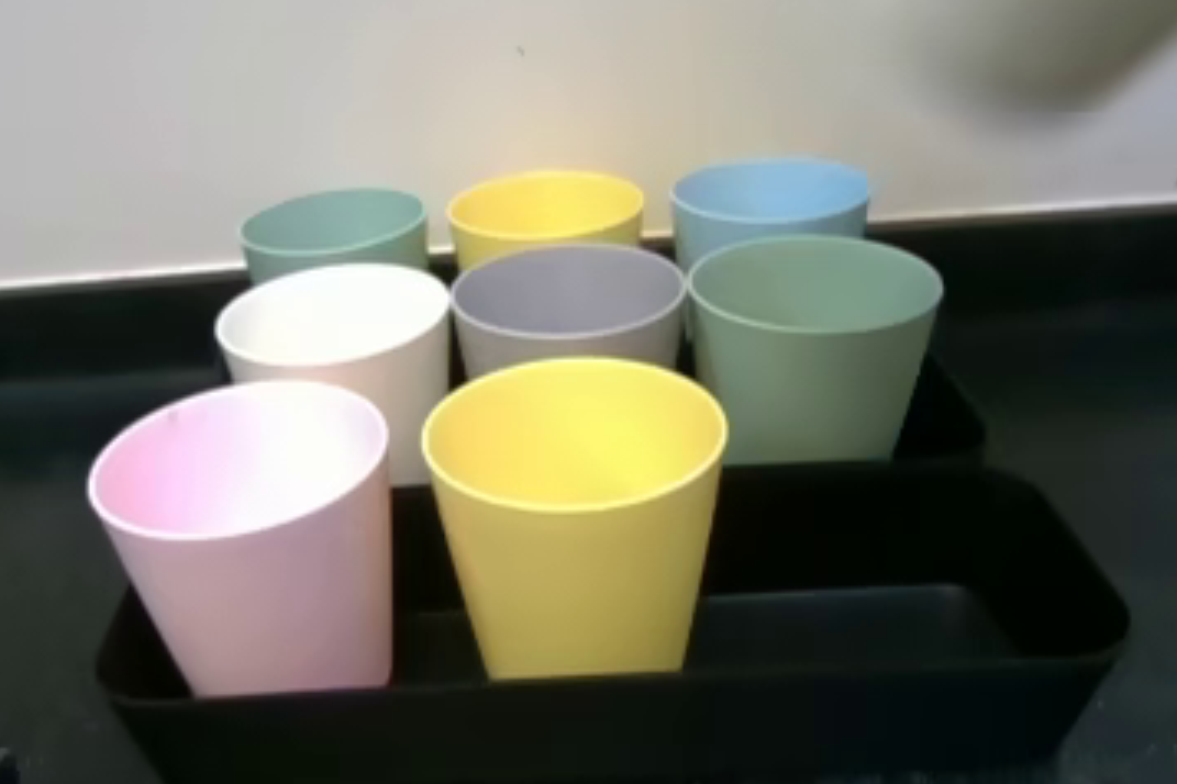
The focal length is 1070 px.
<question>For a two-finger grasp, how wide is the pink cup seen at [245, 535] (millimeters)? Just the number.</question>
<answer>66</answer>
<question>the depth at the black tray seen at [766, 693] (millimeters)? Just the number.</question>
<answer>262</answer>
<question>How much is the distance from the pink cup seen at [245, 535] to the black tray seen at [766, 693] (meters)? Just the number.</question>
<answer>0.131</answer>
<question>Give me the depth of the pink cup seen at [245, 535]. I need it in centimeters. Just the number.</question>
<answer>24.1</answer>
